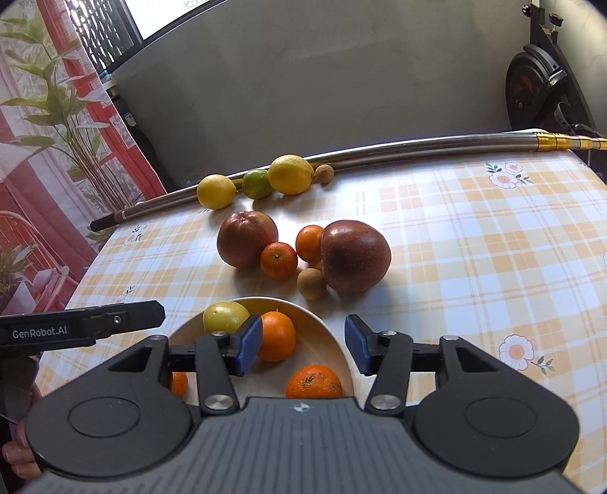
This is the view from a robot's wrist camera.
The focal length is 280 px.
The camera is separated from the point at x=169, y=23 by 1078 millimetres.
Seen from the camera, the point at x=499, y=169 lies at a depth of 301 millimetres.
Of the point at x=531, y=200 and the point at x=62, y=266, the camera is closer to the point at x=531, y=200.
Seen from the camera, the point at x=491, y=122 lies at a depth of 1101 millimetres.
